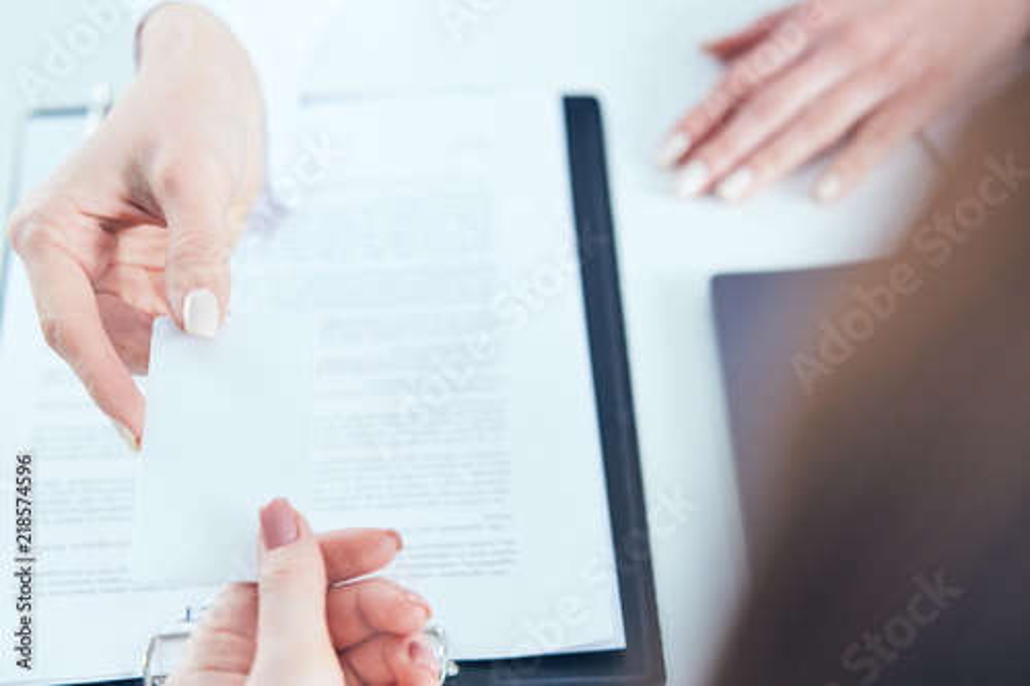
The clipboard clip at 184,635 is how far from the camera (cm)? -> 42.3
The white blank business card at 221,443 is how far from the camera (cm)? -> 37.1
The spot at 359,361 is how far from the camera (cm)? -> 47.5
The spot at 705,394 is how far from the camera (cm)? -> 48.4
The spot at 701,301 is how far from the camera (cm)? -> 50.6
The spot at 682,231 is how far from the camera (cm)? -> 52.5
